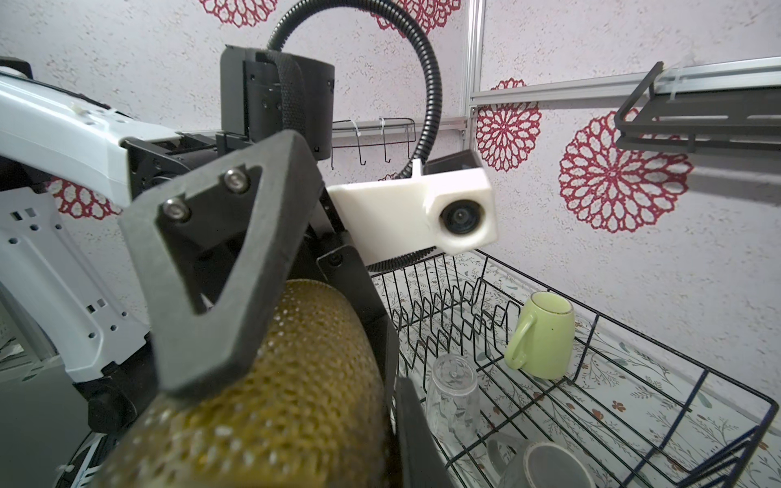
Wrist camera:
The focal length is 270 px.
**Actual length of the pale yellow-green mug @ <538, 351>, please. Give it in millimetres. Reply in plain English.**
Based on the photo, the length of the pale yellow-green mug @ <538, 351> is estimated at 122 mm.

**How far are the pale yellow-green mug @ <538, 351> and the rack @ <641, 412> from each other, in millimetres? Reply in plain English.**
The distance of the pale yellow-green mug @ <538, 351> from the rack @ <641, 412> is about 163 mm.

